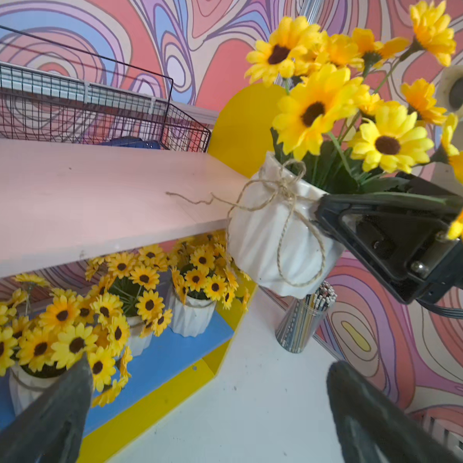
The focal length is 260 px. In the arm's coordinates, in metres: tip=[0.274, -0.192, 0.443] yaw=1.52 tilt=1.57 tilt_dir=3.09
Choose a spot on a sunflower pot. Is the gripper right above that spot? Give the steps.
Sunflower pot: at (192, 314)
Spot straight below the gripper: (188, 422)
Gap right in the image ≈ 0.041 m
Gap up in the image ≈ 0.265 m
Image right, in the arm's axes = (cos(yaw), sin(yaw)) = (cos(1.52), sin(1.52)) = (0.051, 0.999)
Image up, in the arm's axes = (-sin(yaw), cos(yaw)) = (-0.999, 0.051)
Move = gap right × image right + gap up × image up = 0.041 × (0.051, 0.999) + 0.265 × (-0.999, 0.051) = (-0.263, 0.054) m
New position = tip + move = (0.274, -0.192) + (-0.263, 0.054) = (0.011, -0.138) m
Distance to move = √((-0.263)² + 0.054²) = 0.268 m
Lined up (within 0.02 m)? 0.268 ≥ 0.02, so no
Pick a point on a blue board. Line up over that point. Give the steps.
Blue board: at (174, 352)
Spot straight below the gripper: (188, 422)
Gap right in the image ≈ 0.026 m, after correcting for the viewing angle (in raw pixels, the point is left of the landing spot)
Gap up in the image ≈ 0.234 m
Image right, in the arm's axes = (cos(yaw), sin(yaw)) = (cos(1.52), sin(1.52)) = (0.051, 0.999)
Image up, in the arm's axes = (-sin(yaw), cos(yaw)) = (-0.999, 0.051)
Move = gap right × image right + gap up × image up = 0.026 × (0.051, 0.999) + 0.234 × (-0.999, 0.051) = (-0.232, 0.038) m
New position = tip + move = (0.274, -0.192) + (-0.232, 0.038) = (0.042, -0.154) m
Distance to move = √((-0.232)² + 0.038²) = 0.235 m
Lined up to begin with (within 0.02 m)? 0.235 ≥ 0.02, so no
